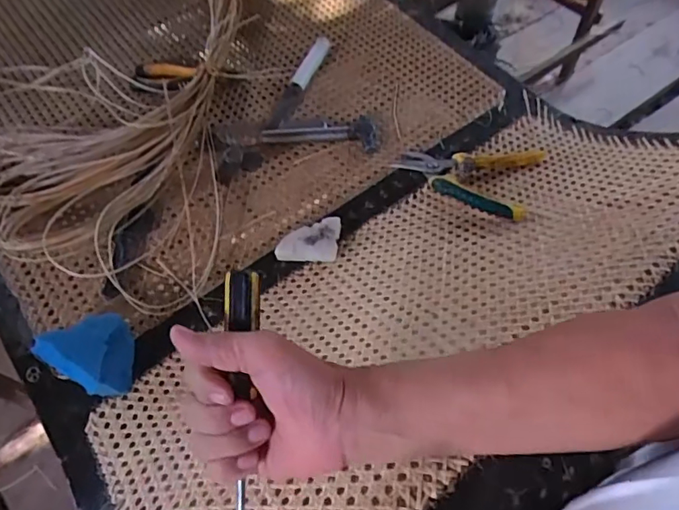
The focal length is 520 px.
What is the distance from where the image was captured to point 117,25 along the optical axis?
2.687 ft

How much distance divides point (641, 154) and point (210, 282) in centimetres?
52.2

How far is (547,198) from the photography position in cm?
58.3

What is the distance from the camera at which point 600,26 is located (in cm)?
163.7

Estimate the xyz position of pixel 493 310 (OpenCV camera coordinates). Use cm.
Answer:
(14.1, 5.1, 47.5)

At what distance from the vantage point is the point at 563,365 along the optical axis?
32.5cm

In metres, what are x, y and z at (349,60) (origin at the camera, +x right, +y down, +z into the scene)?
(0.016, -0.292, 0.780)

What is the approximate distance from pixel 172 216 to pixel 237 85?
0.23 m

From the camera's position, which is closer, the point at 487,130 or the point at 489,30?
the point at 487,130

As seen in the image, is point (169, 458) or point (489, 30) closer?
point (169, 458)

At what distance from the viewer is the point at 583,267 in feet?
1.58

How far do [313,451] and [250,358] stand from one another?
0.239 feet

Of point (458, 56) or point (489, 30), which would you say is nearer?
point (458, 56)

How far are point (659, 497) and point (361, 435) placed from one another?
0.16m

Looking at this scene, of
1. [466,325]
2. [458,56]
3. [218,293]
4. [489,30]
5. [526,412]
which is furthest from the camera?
[489,30]

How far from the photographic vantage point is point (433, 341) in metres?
0.47

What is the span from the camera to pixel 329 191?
0.66 m

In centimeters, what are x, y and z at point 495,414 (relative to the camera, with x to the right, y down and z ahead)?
(9.8, 10.0, 32.4)

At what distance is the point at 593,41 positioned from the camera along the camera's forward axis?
1688 mm

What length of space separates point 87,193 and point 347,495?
48.2cm

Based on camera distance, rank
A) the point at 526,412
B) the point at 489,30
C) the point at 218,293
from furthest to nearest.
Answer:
1. the point at 489,30
2. the point at 218,293
3. the point at 526,412

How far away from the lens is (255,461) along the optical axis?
337 mm

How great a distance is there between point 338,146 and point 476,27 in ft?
4.63
